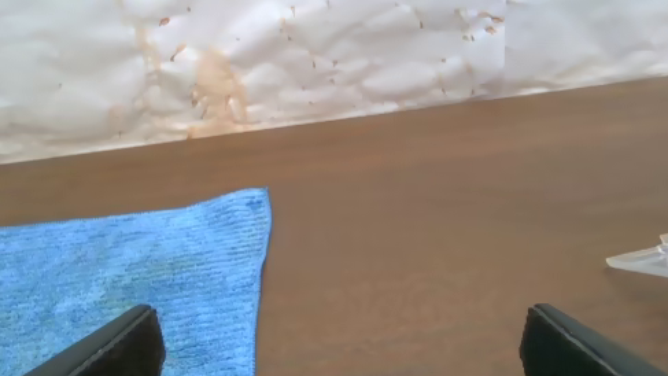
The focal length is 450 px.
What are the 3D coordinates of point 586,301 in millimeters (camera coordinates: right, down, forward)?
(170, 76, 303)

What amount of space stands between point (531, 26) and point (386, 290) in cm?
42.9

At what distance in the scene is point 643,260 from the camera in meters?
0.325

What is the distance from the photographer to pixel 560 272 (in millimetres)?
327

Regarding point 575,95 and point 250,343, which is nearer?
point 250,343

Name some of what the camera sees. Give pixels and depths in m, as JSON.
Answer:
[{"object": "cloth", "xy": [93, 297], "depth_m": 0.354}]

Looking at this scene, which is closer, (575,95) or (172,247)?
(172,247)

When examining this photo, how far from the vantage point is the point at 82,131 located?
59.5 cm

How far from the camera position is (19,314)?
0.344 meters

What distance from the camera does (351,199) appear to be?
436mm

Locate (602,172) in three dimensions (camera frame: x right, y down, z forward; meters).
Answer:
(0.260, -0.016, 0.430)

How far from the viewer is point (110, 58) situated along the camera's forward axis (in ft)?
1.808

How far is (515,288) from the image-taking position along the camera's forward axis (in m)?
0.319

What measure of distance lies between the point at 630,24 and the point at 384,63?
0.330m

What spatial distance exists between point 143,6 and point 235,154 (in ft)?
0.690

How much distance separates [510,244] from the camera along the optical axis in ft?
1.171

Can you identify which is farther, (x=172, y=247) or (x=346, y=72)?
(x=346, y=72)

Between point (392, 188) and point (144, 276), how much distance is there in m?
0.239
